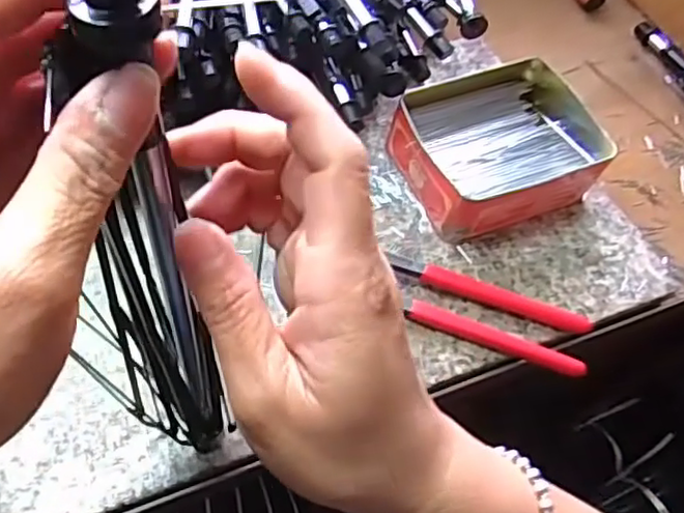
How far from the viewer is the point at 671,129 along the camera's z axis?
568mm

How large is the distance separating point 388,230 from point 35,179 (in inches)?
13.04

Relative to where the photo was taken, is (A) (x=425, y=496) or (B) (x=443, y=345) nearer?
(A) (x=425, y=496)

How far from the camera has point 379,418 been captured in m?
0.186

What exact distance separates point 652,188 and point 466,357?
9.25 inches

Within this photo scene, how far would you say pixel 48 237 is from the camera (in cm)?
13.0

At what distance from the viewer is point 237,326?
0.183 m

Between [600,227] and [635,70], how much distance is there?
19.6 cm

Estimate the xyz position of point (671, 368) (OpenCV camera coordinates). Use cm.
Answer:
(46.7, 16.3, 100.7)

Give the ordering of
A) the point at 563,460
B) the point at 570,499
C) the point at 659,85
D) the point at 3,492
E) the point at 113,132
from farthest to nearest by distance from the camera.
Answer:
the point at 563,460 > the point at 659,85 > the point at 3,492 > the point at 570,499 > the point at 113,132

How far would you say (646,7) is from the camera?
0.639 metres

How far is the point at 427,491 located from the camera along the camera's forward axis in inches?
8.10

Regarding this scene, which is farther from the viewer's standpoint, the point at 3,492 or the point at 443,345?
the point at 443,345

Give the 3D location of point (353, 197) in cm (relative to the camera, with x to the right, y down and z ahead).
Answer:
(0.2, -1.6, 17.9)

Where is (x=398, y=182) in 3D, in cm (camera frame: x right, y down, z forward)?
(3.7, -5.2, 47.0)

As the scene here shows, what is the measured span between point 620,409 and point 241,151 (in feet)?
3.178

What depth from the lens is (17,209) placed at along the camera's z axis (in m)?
0.130

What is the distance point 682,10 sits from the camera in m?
0.610

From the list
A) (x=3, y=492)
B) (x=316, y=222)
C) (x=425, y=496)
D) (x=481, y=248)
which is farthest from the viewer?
(x=481, y=248)

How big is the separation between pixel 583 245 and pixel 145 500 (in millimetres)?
328

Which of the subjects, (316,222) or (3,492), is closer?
(316,222)

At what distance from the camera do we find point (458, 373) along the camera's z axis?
1.330ft

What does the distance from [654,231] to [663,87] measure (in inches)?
5.96
